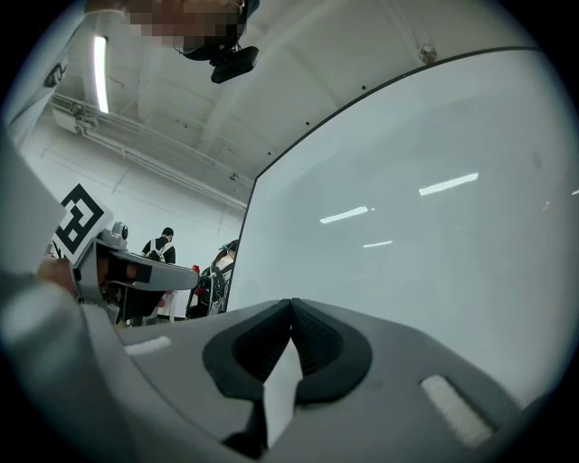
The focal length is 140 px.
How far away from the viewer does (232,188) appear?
3.214m

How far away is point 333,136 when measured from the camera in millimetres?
280

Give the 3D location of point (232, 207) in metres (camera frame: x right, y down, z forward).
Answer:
(-1.511, -0.566, 3.376)

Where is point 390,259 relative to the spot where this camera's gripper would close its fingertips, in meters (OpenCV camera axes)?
(0.117, -0.020, 0.023)

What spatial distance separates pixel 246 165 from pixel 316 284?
12.006 feet

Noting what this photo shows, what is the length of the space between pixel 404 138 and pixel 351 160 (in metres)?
0.095

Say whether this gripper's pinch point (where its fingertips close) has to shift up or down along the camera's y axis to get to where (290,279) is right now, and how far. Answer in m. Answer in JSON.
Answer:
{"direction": "down", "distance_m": 0.036}

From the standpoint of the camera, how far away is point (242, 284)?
14.61 inches

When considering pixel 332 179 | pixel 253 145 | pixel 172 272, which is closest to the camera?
pixel 172 272

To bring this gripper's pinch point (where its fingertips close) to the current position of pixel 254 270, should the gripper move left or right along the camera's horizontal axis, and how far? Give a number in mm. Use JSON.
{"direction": "left", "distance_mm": 85}

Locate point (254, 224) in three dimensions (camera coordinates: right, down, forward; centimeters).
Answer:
(-11.5, -1.5, 43.6)

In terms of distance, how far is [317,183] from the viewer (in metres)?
0.268

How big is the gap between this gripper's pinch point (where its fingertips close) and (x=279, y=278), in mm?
159

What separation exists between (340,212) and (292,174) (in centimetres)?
20.9

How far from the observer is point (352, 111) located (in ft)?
0.836

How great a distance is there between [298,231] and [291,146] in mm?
338

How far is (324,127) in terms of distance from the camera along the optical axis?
324mm

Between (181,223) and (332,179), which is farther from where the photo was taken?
(181,223)

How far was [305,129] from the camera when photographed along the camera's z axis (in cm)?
225.4

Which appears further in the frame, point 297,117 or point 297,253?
point 297,117

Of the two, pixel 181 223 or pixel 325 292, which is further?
pixel 181 223

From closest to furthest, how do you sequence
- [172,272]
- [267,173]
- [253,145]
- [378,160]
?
1. [172,272]
2. [378,160]
3. [267,173]
4. [253,145]

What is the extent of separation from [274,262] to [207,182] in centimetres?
335.4

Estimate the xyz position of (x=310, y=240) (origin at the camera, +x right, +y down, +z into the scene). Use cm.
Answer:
(3.5, 1.8, 23.1)

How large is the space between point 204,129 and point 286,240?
3342 millimetres

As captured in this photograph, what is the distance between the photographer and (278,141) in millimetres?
2559

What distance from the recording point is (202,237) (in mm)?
2739
